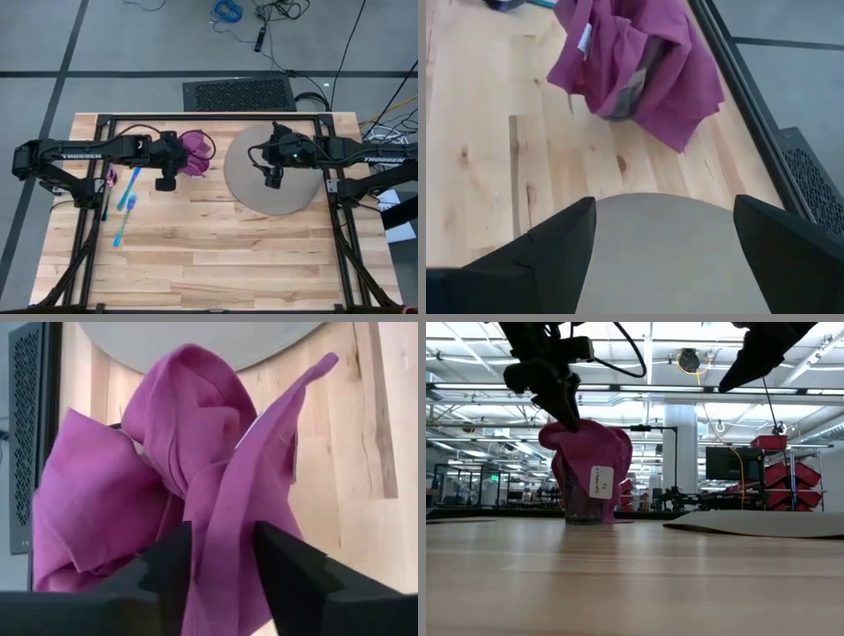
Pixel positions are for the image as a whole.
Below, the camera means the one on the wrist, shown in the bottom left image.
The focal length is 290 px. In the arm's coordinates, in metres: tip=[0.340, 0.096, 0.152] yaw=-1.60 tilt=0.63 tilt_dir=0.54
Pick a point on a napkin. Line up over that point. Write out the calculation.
Napkin: at (180, 481)
Spot straight below the gripper: (225, 534)
Error right in the image ≈ -0.016 m
Error up in the image ≈ 0.021 m
Image right, in the arm's axes = (cos(yaw), sin(yaw)) = (cos(-1.60), sin(-1.60)) = (-0.029, -1.000)
Image up, in the arm's axes = (-sin(yaw), cos(yaw)) = (1.000, -0.029)
Move = error right × image right + error up × image up = -0.016 × (-0.029, -1.000) + 0.021 × (1.000, -0.029) = (0.021, 0.015) m
Target = tip + move = (0.340, 0.096) + (0.021, 0.015) = (0.361, 0.111) m
Distance to move = √(0.021² + 0.015²) = 0.026 m
Lined up to begin with (within 0.02 m)? 0.026 ≥ 0.02, so no
